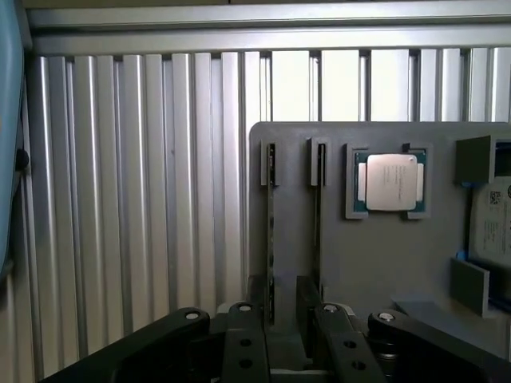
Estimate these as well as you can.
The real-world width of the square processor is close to 3.9 centimetres.
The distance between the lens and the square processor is 23.3 centimetres.
